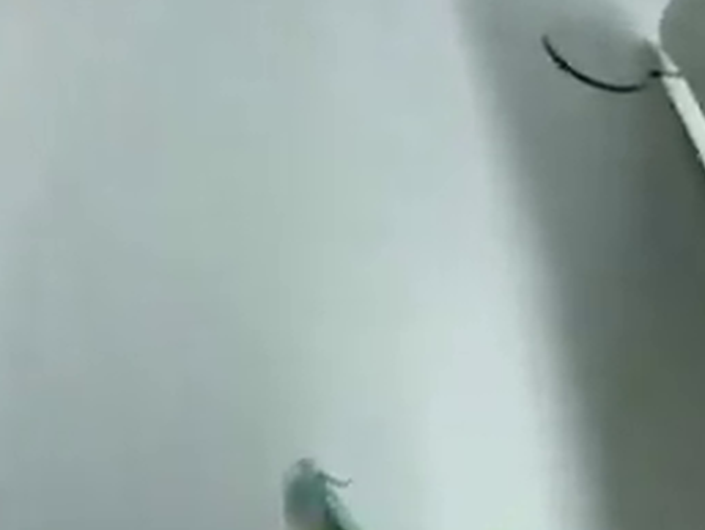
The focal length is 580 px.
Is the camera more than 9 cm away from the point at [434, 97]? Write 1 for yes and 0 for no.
1
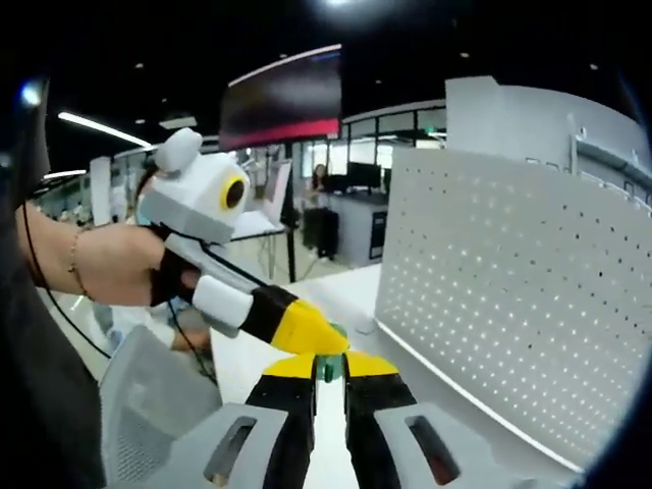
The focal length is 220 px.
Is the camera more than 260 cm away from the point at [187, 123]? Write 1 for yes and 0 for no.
1
